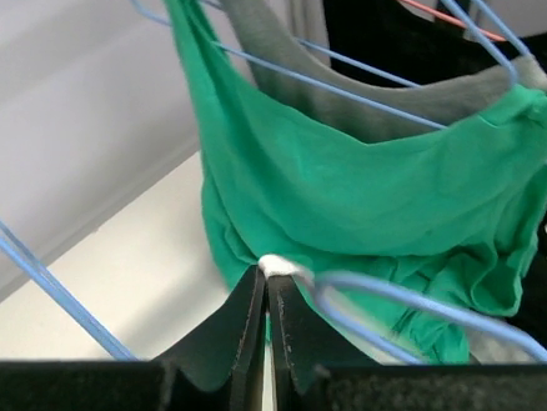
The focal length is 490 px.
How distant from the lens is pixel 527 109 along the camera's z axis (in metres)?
0.277

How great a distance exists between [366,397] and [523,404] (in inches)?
0.41

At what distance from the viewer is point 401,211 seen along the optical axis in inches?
15.18

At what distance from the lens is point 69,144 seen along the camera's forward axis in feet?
2.095

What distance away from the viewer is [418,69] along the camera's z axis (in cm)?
45.3

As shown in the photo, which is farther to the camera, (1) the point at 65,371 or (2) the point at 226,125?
(2) the point at 226,125

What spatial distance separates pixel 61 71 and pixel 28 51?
0.047m

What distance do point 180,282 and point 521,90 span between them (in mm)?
467

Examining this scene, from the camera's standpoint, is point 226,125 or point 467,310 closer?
point 226,125

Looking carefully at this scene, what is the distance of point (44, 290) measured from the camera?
0.636 meters

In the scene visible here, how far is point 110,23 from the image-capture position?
0.594 metres

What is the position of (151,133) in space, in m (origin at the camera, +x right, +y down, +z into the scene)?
(-0.181, -0.107, 0.731)

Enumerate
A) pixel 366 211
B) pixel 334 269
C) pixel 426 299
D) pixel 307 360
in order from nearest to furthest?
pixel 307 360 < pixel 366 211 < pixel 426 299 < pixel 334 269

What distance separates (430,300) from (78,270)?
1.491 feet

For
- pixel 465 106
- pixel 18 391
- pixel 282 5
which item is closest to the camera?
pixel 18 391

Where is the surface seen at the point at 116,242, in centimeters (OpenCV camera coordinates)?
(-21.8, 5.2, 67.8)

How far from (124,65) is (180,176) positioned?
179 millimetres

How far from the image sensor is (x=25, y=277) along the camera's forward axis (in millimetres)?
666

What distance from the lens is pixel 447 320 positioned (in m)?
0.494

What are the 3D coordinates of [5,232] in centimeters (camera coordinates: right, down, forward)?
(-33.6, 3.4, 60.9)

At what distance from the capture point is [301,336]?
0.294 ft

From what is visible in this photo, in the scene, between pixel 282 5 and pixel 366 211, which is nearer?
pixel 366 211

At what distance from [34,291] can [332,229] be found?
423 millimetres
